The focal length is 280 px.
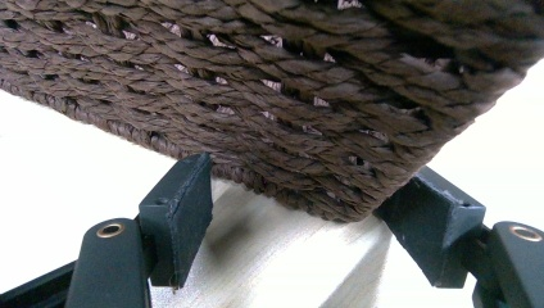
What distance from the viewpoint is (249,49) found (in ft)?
0.21

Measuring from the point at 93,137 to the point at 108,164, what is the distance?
1.8 centimetres

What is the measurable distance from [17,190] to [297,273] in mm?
122

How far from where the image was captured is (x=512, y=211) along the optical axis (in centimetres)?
11.0

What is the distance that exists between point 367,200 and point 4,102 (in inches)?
7.07

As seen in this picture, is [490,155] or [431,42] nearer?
[431,42]

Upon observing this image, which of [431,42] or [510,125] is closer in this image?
[431,42]

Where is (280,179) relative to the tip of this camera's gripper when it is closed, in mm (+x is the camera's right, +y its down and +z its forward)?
(-7, 1, -14)

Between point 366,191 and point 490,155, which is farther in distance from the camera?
point 490,155

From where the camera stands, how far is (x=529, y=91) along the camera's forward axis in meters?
0.14

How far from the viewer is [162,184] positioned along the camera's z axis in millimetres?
72

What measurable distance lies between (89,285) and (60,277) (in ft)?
0.05

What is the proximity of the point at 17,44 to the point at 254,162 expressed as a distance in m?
0.10

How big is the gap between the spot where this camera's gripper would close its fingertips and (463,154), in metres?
0.08

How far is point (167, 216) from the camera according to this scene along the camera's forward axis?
0.06 m

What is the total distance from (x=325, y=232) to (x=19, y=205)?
125mm

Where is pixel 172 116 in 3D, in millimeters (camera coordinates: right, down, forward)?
(-36, -14, 101)

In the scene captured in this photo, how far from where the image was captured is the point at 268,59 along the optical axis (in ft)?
0.23

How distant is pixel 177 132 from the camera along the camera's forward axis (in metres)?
0.10

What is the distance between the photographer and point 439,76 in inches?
1.84

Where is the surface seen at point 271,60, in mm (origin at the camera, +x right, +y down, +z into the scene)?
(0, -23, 70)

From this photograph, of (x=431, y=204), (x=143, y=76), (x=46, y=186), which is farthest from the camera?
(x=46, y=186)

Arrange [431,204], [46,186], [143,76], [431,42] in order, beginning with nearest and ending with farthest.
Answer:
[431,42] < [431,204] < [143,76] < [46,186]

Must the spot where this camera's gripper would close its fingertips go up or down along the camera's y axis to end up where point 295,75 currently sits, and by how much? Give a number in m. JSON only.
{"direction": "up", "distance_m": 0.027}

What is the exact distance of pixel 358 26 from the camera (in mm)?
48

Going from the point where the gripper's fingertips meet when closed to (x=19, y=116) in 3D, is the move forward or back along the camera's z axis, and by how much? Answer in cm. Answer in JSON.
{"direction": "forward", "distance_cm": 2.4}

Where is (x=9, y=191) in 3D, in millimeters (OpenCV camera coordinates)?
(-111, 16, 117)
